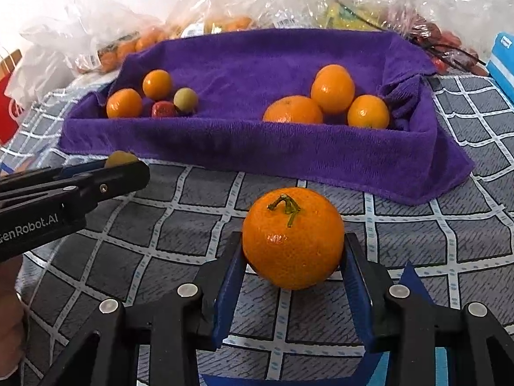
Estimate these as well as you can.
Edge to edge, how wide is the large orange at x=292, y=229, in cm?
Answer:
4.1 cm
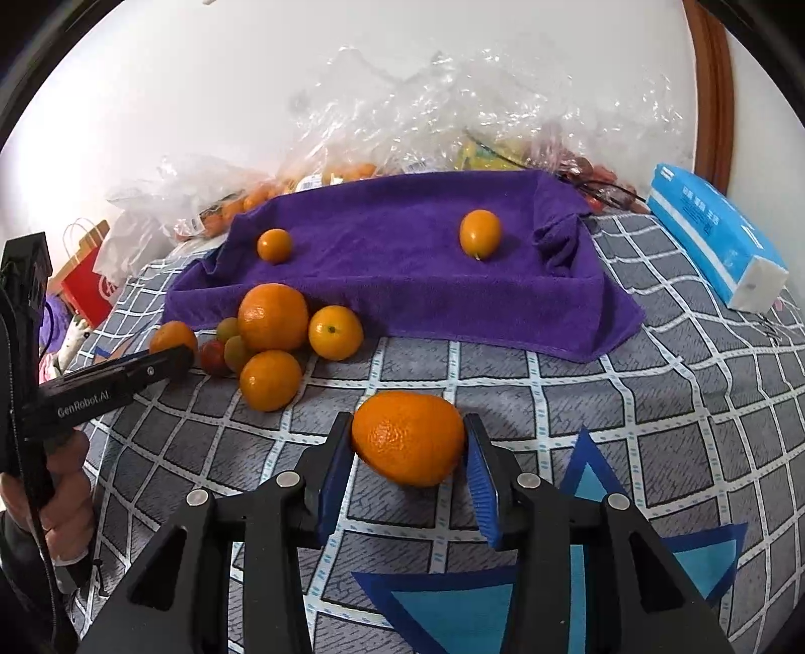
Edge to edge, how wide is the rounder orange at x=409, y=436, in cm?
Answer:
4.0 cm
